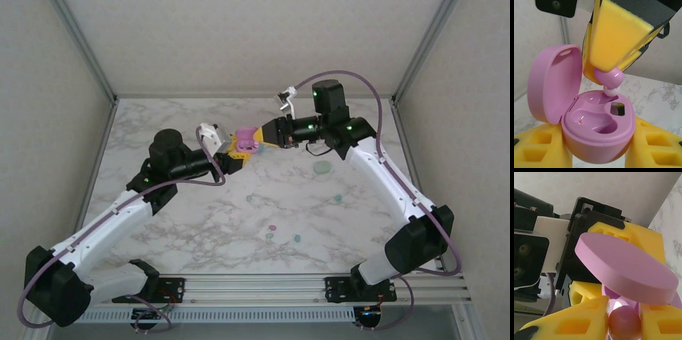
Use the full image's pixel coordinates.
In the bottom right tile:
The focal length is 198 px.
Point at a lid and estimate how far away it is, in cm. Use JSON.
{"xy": [626, 267], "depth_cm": 8.1}
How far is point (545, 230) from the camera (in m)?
0.170
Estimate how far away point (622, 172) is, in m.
0.680
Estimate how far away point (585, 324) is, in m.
0.070
